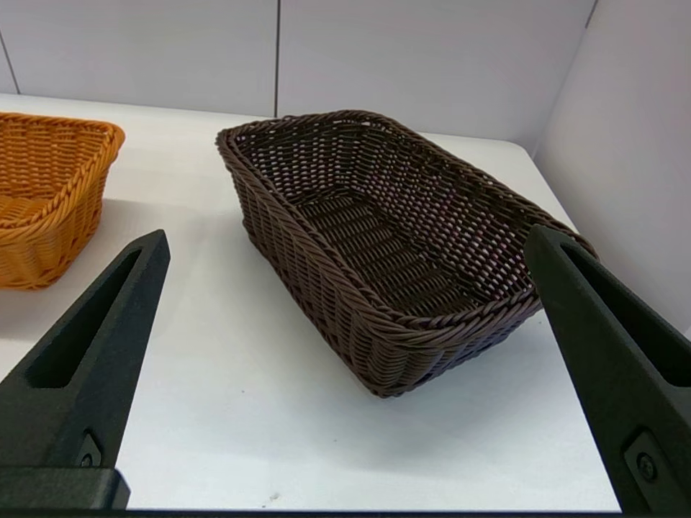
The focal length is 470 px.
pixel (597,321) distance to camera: 95 millimetres
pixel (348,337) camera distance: 317 millimetres
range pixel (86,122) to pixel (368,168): 286 millimetres
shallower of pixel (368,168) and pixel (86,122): pixel (86,122)
